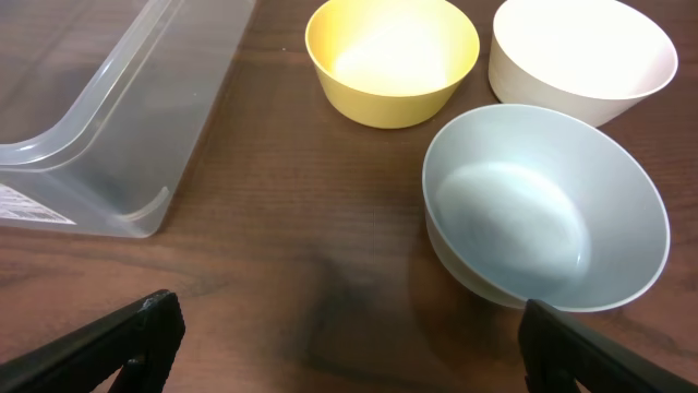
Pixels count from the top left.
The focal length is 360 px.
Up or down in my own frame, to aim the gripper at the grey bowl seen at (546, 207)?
down
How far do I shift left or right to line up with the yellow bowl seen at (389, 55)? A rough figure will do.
right by 0.04 m
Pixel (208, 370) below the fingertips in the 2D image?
yes
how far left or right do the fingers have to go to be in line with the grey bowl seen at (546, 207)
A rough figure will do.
right by 0.13 m
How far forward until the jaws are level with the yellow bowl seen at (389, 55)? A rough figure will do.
0.25 m
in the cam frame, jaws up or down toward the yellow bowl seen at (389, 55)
up
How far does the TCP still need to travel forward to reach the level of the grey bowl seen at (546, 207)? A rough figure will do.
0.13 m
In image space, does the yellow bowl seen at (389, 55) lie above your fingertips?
yes
